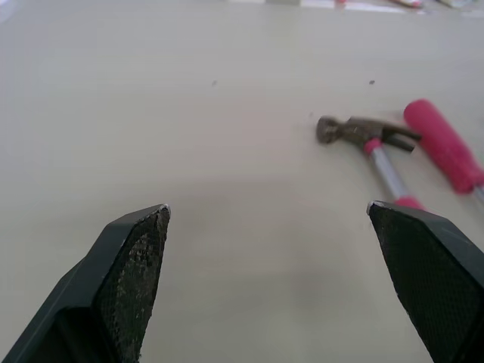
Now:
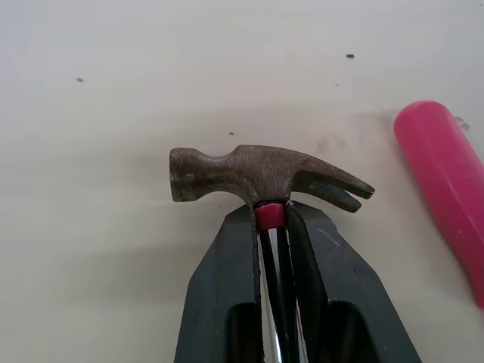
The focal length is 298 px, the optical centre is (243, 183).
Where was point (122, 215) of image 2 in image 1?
[261, 132]
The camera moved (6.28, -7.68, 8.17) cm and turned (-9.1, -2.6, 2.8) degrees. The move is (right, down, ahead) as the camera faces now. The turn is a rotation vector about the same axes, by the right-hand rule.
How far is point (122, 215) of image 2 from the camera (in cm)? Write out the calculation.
Same point in image 1: (261, 132)
Lens distortion: small
Without the rotation = (261, 132) rotated by (9.1, 2.6, -2.8) degrees = (272, 80)
Disparity in x = 272 - 122 = 150 px
Pixels from centre = 272 - 243 = 29 px
Depth = (focal length * move right - pixels from centre * move ahead) / disparity = (298 * 6.28 - 29 * 8.17) / 150 = (1871.44 - 236.93) / 150 = 1634.51 / 150 = 10.9 cm
